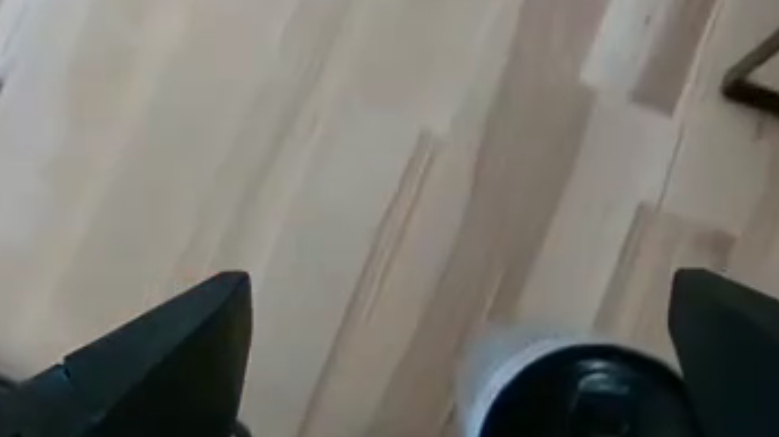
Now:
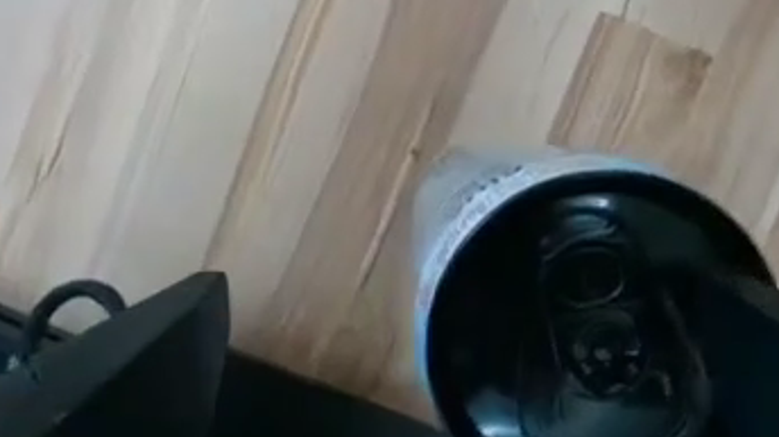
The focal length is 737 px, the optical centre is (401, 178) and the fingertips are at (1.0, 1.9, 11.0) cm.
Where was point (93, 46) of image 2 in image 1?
[228, 223]
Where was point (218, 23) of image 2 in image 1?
[330, 207]
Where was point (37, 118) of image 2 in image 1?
[177, 279]
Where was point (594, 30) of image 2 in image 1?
[636, 216]
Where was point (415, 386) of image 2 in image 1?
out of view
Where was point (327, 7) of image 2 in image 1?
[417, 197]
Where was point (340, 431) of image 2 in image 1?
out of view
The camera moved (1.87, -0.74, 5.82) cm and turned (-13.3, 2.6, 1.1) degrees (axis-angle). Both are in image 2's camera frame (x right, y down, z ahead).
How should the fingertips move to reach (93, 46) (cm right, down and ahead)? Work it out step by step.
Match in image 1: (228, 223)
Lens distortion: small
Without the rotation = (228, 223) rotated by (13.3, -2.6, -1.1) degrees = (189, 54)
Shift in x = 189 − 93 = 96 px
Pixels from centre = 189 − 401 = -212 px
Depth = (focal length × move right − pixels from centre × move ahead) ÷ shift = (737 × 1.87 − (-212) × 5.82) ÷ 96 = (1378.19 − (-1233.84)) ÷ 96 = 2612.03 ÷ 96 = 27.2 cm
Right of the camera = (x − centre x) × depth ÷ focal length = (93 − 401) × 27.2 ÷ 737 = -11.4 cm
Down from the camera = (y − centre y) × depth ÷ focal length = (46 − 178) × 27.2 ÷ 737 = -4.9 cm
From the fingertips = (right, down, depth) − fingertips = (-11.4, -4.9, 27.2) − (1.0, 1.9, 11.0) = (-12.4, -6.8, 16.2) cm
Between the fingers? no
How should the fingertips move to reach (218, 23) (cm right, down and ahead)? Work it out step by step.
Match in image 1: (330, 207)
Lens distortion: small
Without the rotation = (330, 207) rotated by (13.3, -2.6, -1.1) degrees = (293, 36)
Shift in x = 293 − 218 = 75 px
Pixels from centre = 293 − 401 = -108 px
Depth = (focal length × move right − pixels from centre × move ahead) ÷ shift = (737 × 1.87 − (-108) × 5.82) ÷ 75 = (1378.19 − (-628.56)) ÷ 75 = 2006.75 ÷ 75 = 26.8 cm
Right of the camera = (x − centre x) × depth ÷ focal length = (218 − 401) × 26.8 ÷ 737 = -6.7 cm
Down from the camera = (y − centre y) × depth ÷ focal length = (23 − 178) × 26.8 ÷ 737 = -5.6 cm
From the fingertips = (right, down, depth) − fingertips = (-6.7, -5.6, 26.8) − (1.0, 1.9, 11.0) = (-7.7, -7.5, 15.8) cm
Between the fingers? no
